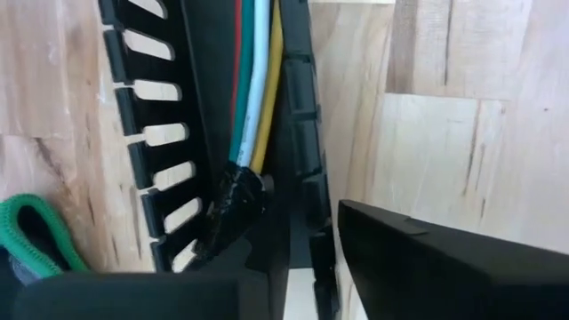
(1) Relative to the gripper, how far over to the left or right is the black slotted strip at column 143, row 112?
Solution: Should be 54 millimetres to the left.
